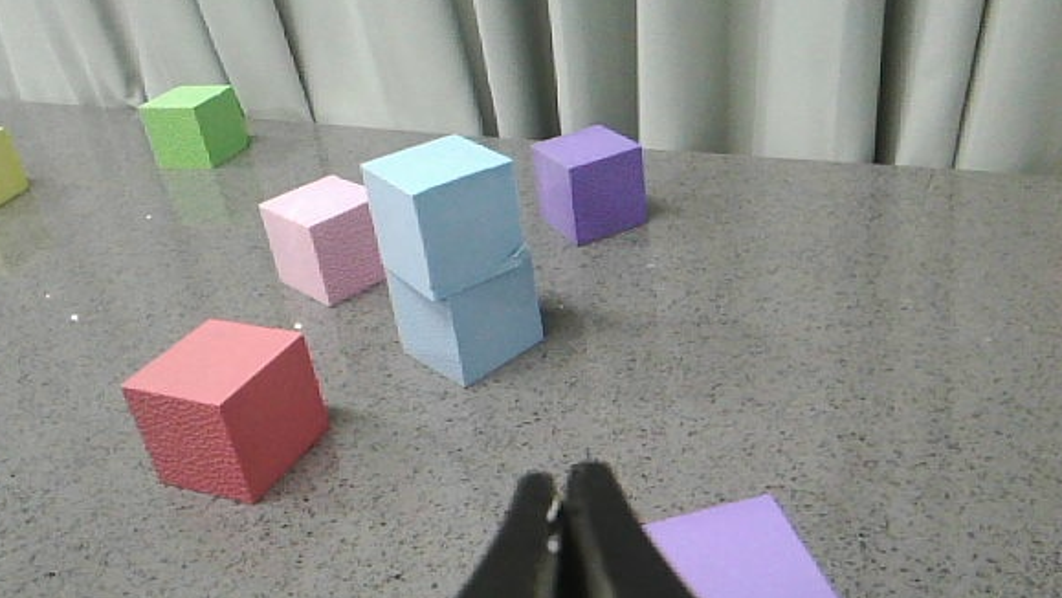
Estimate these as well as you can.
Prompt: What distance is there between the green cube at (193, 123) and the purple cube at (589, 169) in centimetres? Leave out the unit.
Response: 41.5

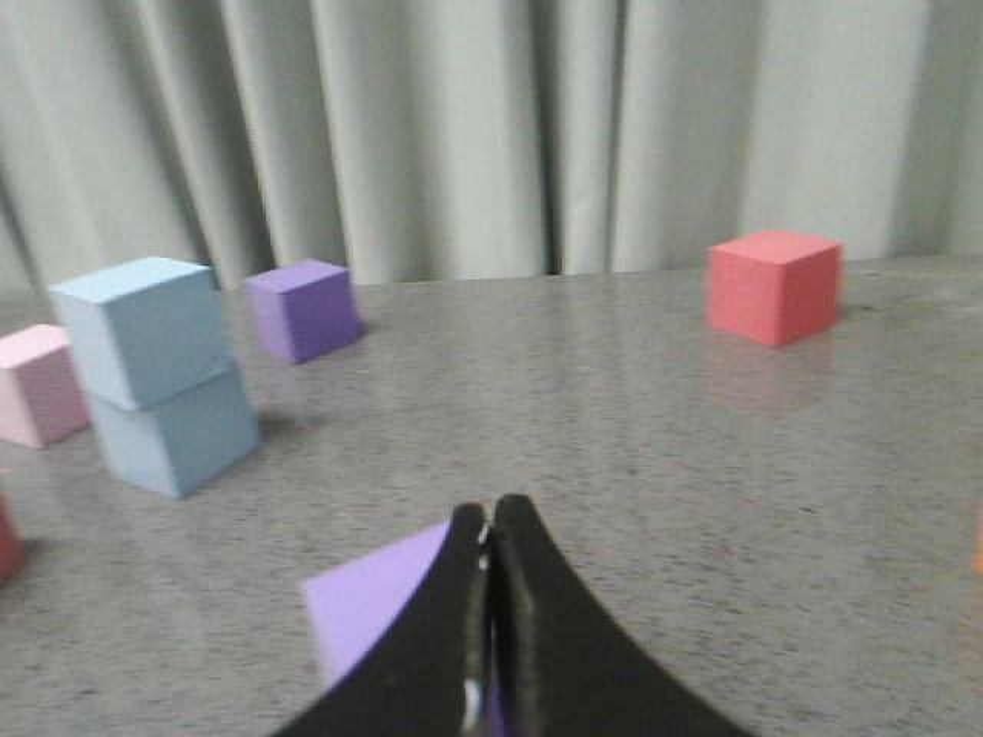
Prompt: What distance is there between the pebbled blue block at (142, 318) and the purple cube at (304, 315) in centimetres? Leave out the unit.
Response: 18.9

